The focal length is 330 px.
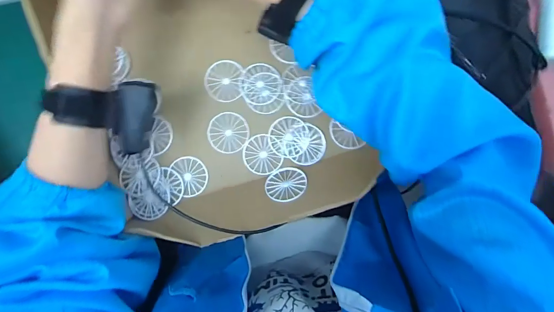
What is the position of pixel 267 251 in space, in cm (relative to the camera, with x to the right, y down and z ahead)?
(-1.4, 14.0, 47.7)

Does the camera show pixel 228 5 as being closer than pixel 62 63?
No

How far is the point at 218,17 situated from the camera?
1.420 ft

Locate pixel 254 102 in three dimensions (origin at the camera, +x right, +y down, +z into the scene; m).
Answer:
(-0.028, -0.067, 0.408)

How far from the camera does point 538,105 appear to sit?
391mm

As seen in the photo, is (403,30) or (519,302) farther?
(403,30)

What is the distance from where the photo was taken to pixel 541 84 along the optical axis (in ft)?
1.255

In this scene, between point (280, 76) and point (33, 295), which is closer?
point (33, 295)

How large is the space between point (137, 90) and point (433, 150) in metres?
0.267

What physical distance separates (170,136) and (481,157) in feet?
1.099

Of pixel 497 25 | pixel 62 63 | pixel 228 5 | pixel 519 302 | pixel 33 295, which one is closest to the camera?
pixel 519 302

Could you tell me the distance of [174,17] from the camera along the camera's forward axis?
0.418 meters

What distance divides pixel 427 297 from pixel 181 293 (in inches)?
9.81

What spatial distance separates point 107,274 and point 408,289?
10.54 inches

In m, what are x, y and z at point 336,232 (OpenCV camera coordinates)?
(0.089, 0.116, 0.490)

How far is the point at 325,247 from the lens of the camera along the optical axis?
48.1 centimetres

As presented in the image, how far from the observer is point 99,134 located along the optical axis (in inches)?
12.38

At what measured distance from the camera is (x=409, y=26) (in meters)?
0.268

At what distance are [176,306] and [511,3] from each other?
1.573 ft

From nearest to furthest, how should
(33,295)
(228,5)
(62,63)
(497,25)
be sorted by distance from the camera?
1. (33,295)
2. (62,63)
3. (497,25)
4. (228,5)

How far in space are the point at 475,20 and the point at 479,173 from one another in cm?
20.4

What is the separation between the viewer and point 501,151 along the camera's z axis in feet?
0.863

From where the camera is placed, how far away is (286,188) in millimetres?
389
